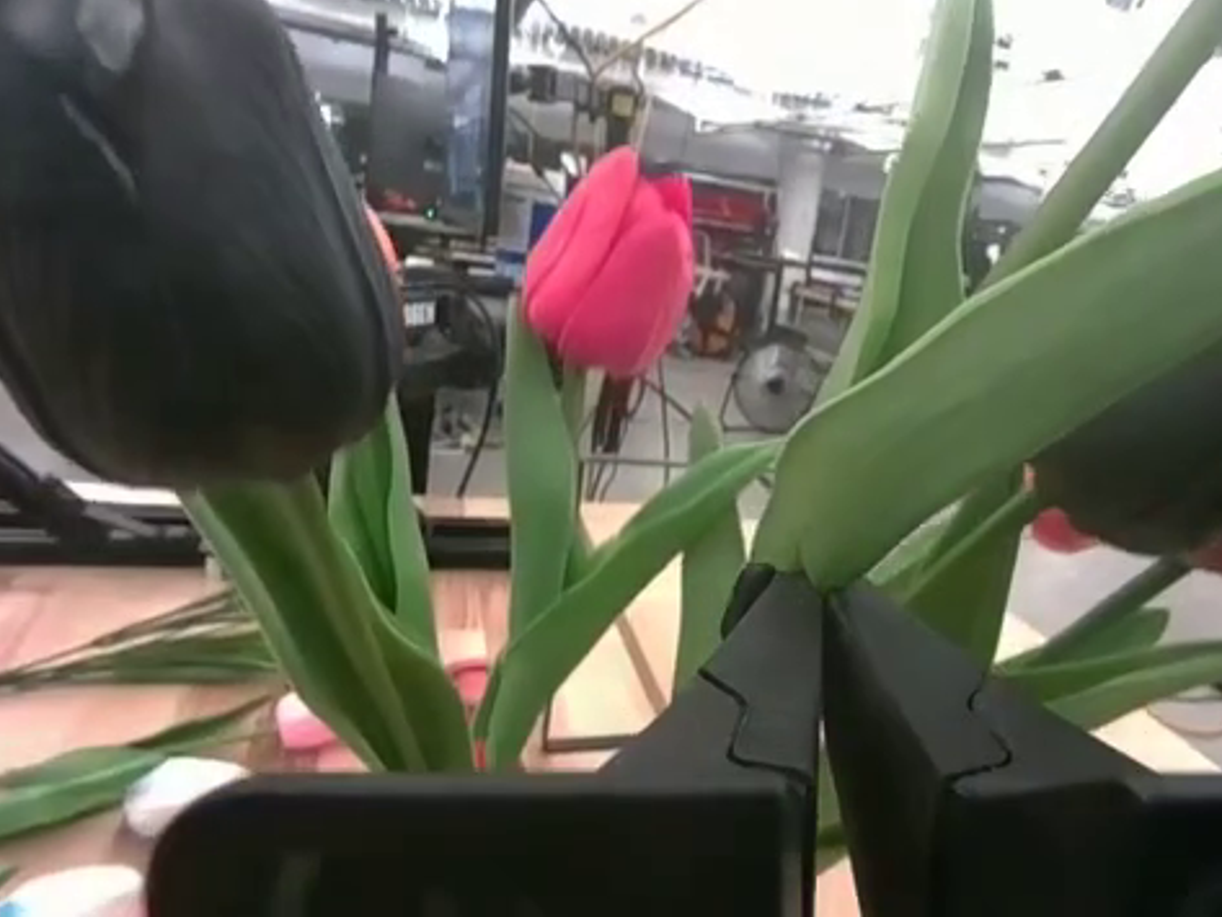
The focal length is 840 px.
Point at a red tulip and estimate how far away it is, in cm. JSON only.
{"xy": [611, 259], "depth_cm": 17.8}
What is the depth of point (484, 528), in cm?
75.6
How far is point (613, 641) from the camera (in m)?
0.633
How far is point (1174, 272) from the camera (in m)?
0.096
